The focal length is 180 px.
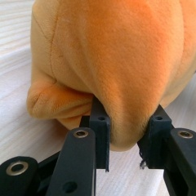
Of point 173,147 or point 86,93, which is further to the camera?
point 86,93

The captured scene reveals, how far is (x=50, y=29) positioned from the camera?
0.084 metres

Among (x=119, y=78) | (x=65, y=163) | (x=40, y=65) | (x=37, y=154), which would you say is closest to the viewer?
(x=65, y=163)

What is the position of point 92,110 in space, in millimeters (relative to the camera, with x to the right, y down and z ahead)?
(-2, 6, 85)

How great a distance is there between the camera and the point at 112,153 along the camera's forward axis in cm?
15.3

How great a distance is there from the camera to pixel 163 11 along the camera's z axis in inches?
2.63

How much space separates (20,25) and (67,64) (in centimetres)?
14.3

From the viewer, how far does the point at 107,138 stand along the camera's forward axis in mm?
78

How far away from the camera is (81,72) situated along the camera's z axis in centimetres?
8.5

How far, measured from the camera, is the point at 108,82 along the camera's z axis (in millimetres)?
78

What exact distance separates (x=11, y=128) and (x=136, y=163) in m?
0.106

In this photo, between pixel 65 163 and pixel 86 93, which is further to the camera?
pixel 86 93

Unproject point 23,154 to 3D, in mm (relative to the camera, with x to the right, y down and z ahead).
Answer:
(-50, 39, 124)

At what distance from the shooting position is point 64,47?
0.281ft

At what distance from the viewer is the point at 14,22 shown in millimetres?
196

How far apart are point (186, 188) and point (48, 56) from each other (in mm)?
83
